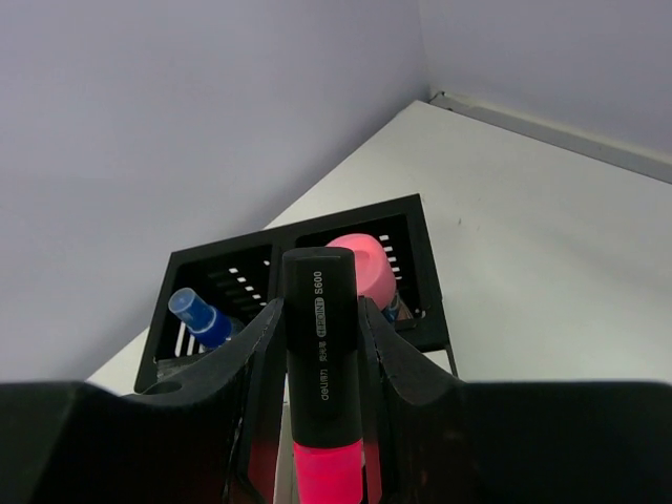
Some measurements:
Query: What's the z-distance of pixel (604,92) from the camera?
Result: approx. 410 millimeters
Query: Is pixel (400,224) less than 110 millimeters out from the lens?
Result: no
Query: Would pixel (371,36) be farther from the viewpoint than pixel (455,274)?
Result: yes
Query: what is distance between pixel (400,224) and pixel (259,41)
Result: approx. 268 millimeters
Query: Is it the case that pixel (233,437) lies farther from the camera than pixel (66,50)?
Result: no
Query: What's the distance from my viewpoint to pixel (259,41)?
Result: approx. 409 millimeters
